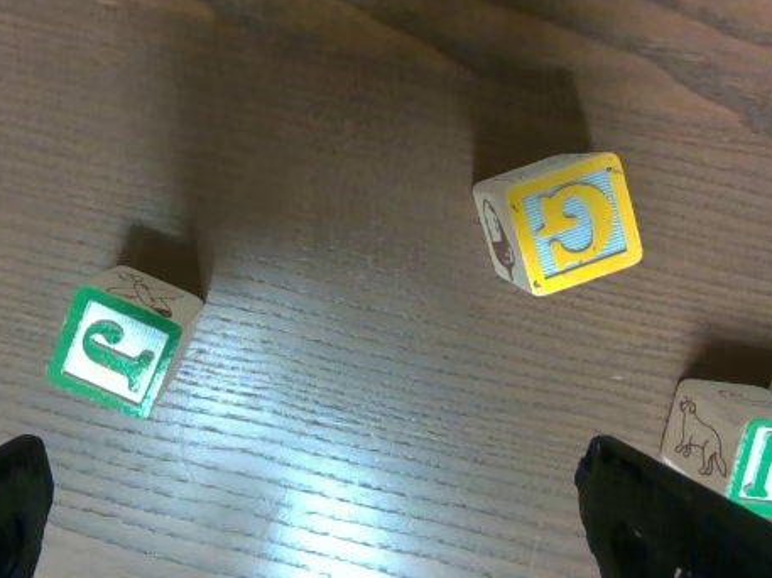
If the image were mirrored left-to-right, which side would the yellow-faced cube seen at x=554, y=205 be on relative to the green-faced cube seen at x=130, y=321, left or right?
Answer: Left
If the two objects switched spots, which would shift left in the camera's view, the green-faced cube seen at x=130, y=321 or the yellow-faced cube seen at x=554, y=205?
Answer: The yellow-faced cube
